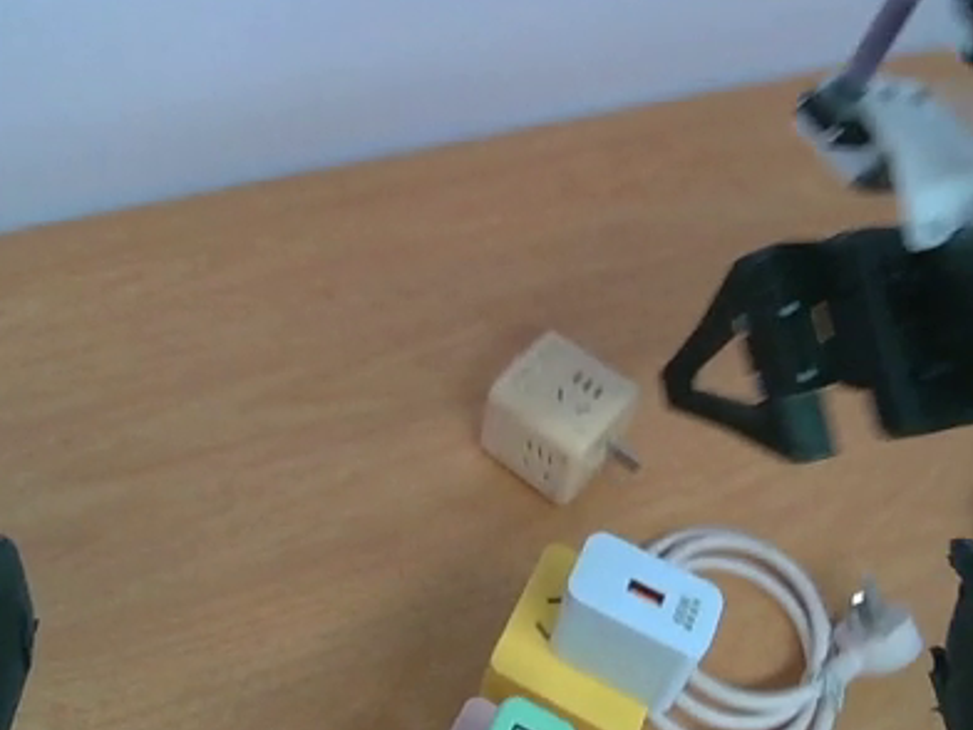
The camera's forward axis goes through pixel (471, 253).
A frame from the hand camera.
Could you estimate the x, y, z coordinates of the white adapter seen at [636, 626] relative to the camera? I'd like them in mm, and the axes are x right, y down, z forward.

(55, 123, 320)

